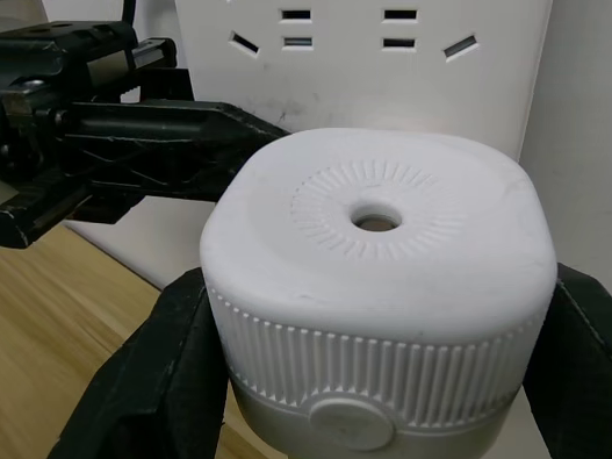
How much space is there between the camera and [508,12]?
89 millimetres

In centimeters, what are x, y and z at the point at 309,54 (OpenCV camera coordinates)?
(0.1, -4.2, 10.7)

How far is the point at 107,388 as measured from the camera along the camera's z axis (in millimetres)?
63

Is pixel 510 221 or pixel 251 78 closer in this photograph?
pixel 510 221

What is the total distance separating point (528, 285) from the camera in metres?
0.062

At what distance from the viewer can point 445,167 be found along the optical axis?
8.5cm

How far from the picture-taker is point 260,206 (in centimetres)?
7.8

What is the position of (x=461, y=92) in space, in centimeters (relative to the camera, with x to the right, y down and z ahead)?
(3.5, -3.1, 10.1)

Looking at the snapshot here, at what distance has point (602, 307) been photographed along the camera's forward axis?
0.070 metres

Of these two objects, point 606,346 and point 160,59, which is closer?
point 606,346

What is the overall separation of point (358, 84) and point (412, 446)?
0.078 metres

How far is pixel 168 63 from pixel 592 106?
0.145 metres

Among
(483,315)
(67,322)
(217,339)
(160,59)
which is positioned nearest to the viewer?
(483,315)

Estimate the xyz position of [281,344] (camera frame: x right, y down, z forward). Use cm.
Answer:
(-0.3, 1.6, 6.5)

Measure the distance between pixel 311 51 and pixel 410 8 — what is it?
0.025 meters

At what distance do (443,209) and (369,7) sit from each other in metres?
0.051

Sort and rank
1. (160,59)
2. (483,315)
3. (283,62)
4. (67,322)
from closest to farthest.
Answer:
(483,315) < (283,62) < (160,59) < (67,322)

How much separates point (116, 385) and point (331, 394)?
0.098 ft

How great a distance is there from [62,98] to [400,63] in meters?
0.088

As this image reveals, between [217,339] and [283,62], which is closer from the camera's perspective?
[217,339]

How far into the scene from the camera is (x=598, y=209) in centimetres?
14.4

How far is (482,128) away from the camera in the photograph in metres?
0.104

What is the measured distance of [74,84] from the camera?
12.5 cm
